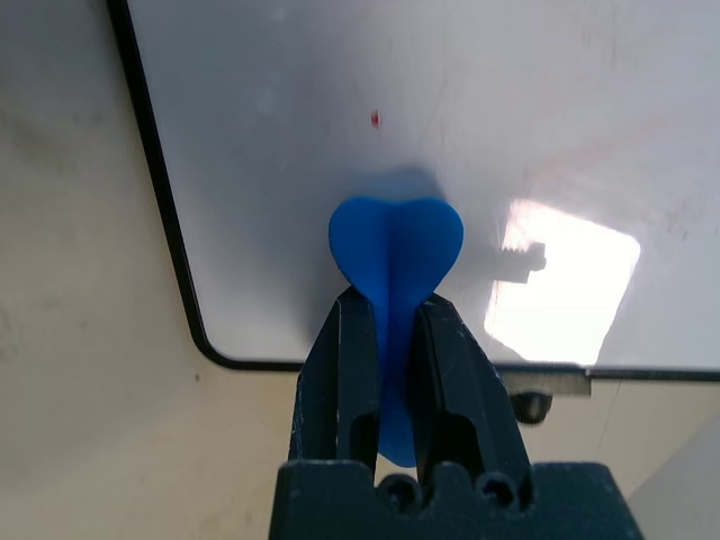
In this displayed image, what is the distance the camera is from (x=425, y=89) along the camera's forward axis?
0.107 metres

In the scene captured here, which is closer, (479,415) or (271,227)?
(479,415)

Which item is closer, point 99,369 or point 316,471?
point 316,471

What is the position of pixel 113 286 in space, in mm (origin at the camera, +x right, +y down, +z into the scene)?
(-66, 5, 121)

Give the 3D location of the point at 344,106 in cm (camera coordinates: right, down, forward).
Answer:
(-0.2, -4.1, 11.1)

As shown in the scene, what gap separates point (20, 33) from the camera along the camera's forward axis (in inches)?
3.75

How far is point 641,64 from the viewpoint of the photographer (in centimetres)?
10.0

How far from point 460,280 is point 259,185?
63 millimetres

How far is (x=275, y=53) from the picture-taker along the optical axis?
0.351ft

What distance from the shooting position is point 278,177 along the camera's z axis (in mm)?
119

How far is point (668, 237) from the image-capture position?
116 millimetres

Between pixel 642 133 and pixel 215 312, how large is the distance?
12.6cm

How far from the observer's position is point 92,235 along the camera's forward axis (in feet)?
0.375

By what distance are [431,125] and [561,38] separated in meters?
0.034

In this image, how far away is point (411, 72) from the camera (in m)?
0.106

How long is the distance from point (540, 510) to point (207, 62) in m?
0.115

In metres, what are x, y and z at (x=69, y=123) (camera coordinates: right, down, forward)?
(-0.068, -0.035, 0.104)

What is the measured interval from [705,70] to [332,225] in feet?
0.302

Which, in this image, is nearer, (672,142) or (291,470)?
(291,470)

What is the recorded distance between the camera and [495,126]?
0.109m

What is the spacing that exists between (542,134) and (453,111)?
0.89 inches
